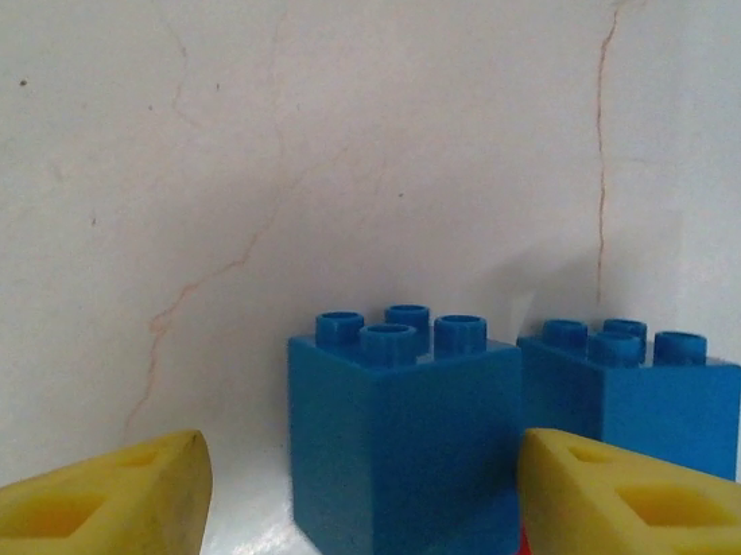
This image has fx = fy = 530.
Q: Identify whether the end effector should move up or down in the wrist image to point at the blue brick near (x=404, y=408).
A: up
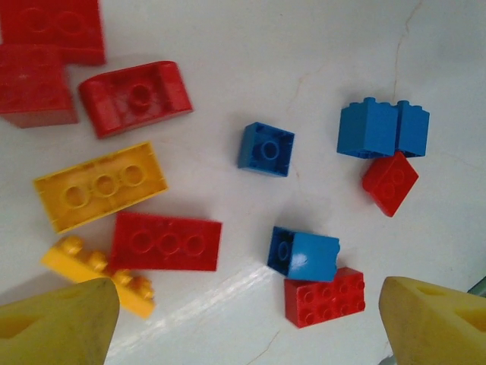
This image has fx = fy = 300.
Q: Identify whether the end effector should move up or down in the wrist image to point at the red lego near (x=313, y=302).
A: down
